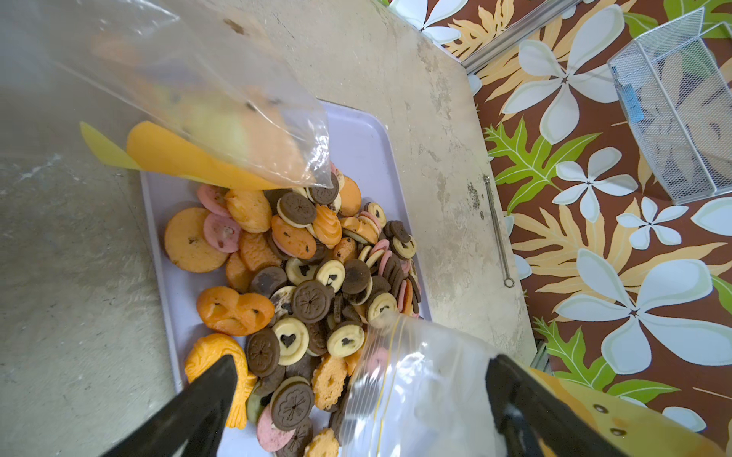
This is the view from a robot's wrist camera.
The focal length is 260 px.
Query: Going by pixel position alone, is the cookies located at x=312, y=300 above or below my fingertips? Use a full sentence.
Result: The cookies located at x=312, y=300 appears above the fingertips in the image.
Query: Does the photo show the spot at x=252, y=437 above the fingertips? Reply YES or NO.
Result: NO.
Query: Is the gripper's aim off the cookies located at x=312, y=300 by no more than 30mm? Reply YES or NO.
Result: NO
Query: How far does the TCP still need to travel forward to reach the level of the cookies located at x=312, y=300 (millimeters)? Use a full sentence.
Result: The approach depth from the fingertips to the cookies located at x=312, y=300 is about 90mm.
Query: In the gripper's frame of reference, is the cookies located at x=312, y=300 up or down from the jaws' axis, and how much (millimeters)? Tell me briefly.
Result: Go 49mm down.
